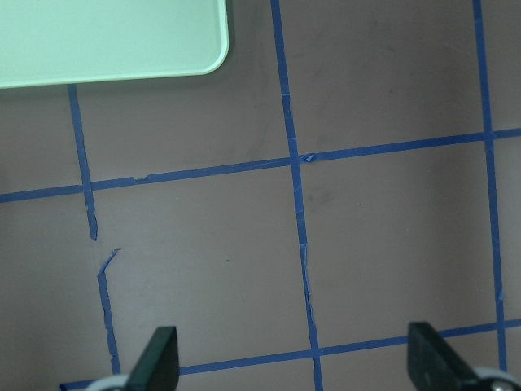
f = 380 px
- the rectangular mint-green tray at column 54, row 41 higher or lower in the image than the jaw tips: Higher.
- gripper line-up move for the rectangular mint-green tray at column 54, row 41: Left by 24.7cm; up by 20.4cm.
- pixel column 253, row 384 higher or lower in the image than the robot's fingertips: Lower.
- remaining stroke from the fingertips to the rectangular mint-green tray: 28.1cm.
